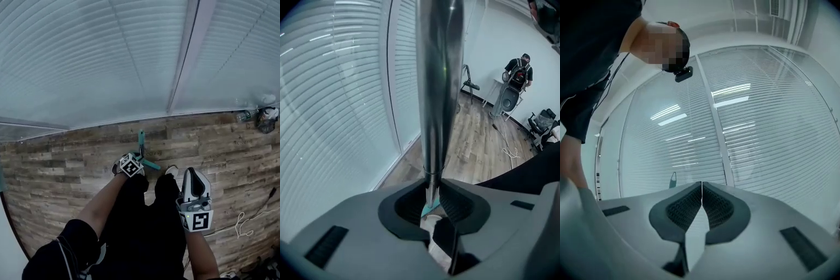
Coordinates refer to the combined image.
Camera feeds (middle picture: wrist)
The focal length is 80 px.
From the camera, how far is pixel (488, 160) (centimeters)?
It's about 70.6 cm away.
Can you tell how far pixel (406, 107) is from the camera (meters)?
The camera is 0.485 m from pixel (406, 107).
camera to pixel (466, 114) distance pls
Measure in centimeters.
It's 118.0 cm away.
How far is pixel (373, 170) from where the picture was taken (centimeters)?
It's roughly 47.7 cm from the lens.
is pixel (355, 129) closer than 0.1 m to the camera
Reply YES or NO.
NO
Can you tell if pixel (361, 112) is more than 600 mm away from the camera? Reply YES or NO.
NO
